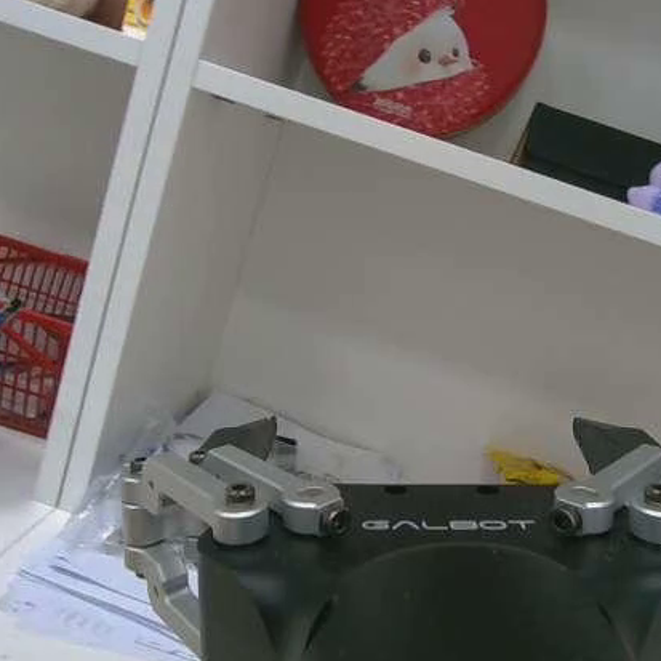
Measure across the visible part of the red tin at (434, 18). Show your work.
True span ≈ 21.7 cm
Edge pixels: (298, 18), (546, 18)
Span in pixels = 546 - 298 = 248 px
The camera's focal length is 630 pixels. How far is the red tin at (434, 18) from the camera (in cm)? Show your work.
Distance from the camera = focal length × true span / span in pixels = 630 × 21.7 / 248 = 55.1 cm
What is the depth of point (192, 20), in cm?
40.3
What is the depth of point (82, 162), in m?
0.668
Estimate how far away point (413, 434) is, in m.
0.693
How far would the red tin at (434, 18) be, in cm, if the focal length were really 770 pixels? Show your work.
Distance from the camera = focal length × true span / span in pixels = 770 × 21.7 / 248 = 67.4 cm
